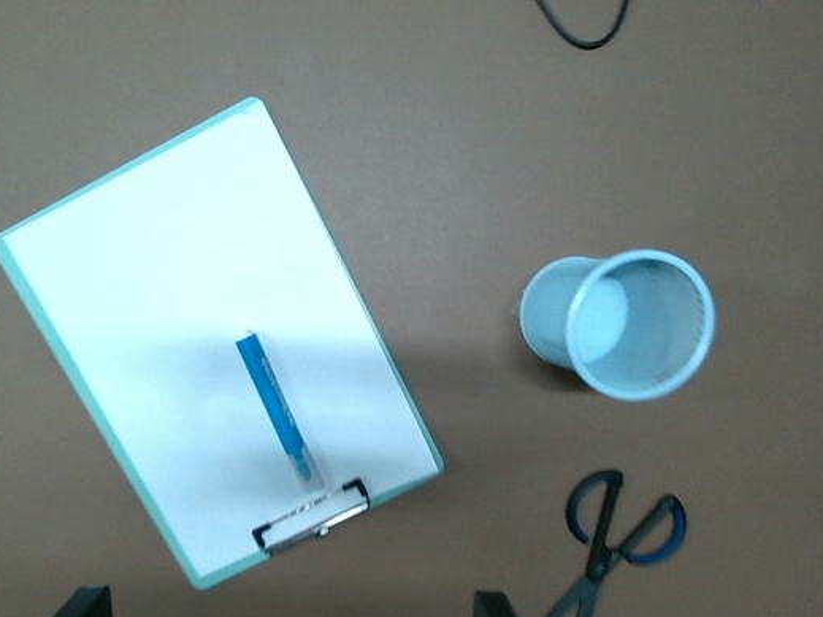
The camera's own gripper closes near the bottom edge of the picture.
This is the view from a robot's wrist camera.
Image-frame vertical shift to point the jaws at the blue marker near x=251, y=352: up
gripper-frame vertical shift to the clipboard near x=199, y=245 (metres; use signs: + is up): 0.127
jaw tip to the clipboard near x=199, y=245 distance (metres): 0.336
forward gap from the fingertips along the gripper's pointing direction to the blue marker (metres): 0.289
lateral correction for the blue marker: left
